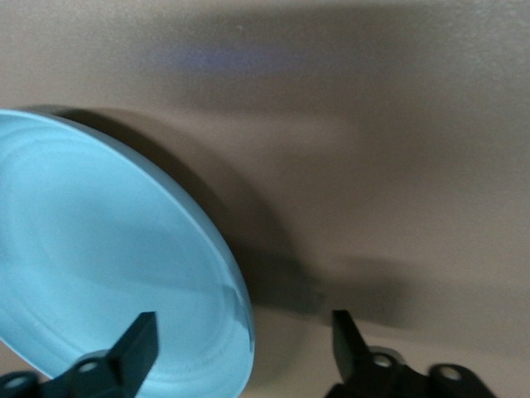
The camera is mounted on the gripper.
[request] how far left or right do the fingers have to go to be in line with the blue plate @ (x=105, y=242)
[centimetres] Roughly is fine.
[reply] It comes to 8 cm to the left.
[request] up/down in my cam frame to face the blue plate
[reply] Up from the camera's view.
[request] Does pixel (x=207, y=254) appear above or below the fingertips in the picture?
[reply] In the picture, pixel (x=207, y=254) is above the fingertips.
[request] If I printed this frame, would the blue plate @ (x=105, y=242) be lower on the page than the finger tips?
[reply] No.
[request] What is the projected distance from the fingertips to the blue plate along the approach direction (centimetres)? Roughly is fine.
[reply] Roughly 2 cm.
